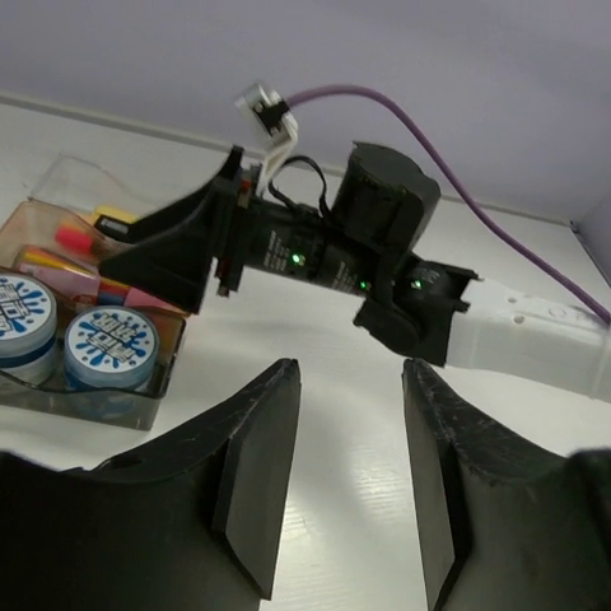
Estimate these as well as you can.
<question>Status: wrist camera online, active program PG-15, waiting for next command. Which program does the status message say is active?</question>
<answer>PG-15</answer>
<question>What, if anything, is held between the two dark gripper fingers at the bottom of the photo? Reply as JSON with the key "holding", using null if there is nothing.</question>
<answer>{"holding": null}</answer>
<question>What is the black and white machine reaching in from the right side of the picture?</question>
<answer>A robot arm</answer>
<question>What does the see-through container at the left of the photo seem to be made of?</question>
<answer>Clear plastic</answer>
<question>Quick sanity check: is the point seen at (80, 404) closer than 79 cm to the end effector tips?</question>
<answer>Yes</answer>
